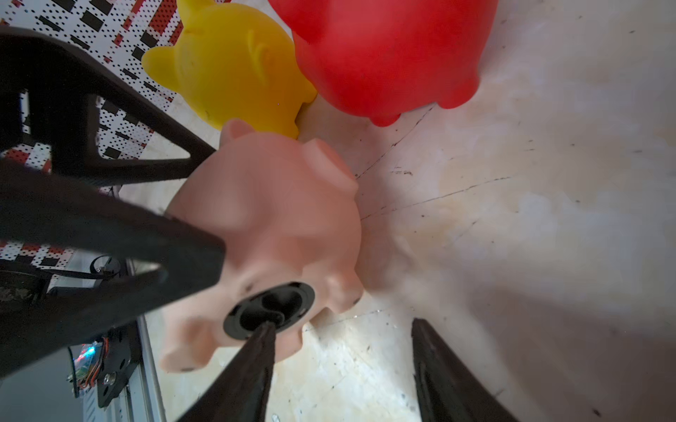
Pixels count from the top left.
Prompt: What is the depth value of the spot at (261, 95) (mm)? Return JSON.
Response: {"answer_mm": 190}

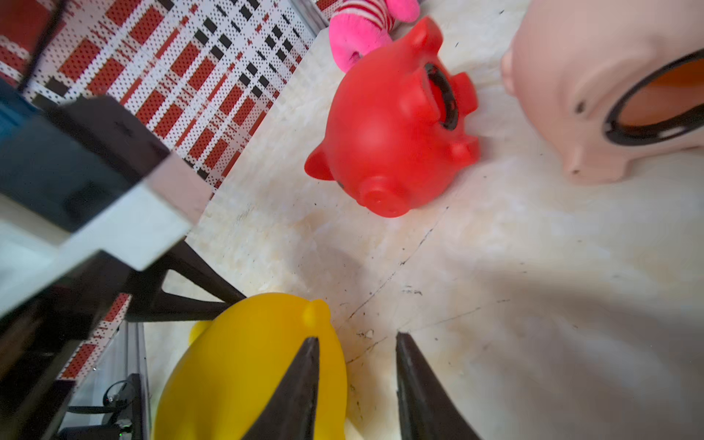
Prompt: What is the depth value of the spot at (108, 240) (mm)? Return JSON.
Response: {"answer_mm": 81}

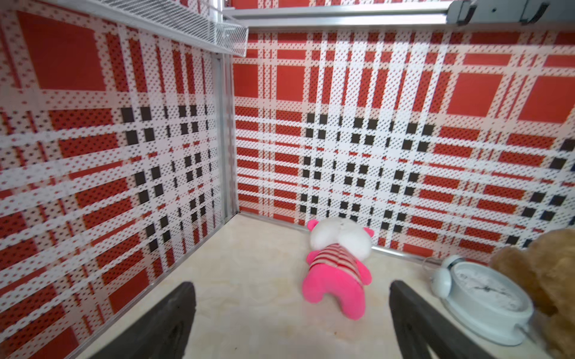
Prompt: What is the depth value of the spot at (452, 28) (mm)? Return JSON.
Response: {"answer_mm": 344}

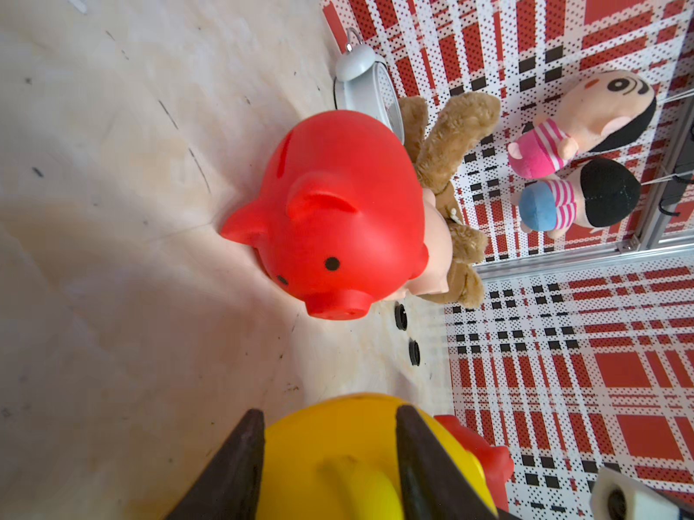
Prompt: What is the depth value of the spot at (666, 163) (mm)? Return JSON.
Response: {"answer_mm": 564}

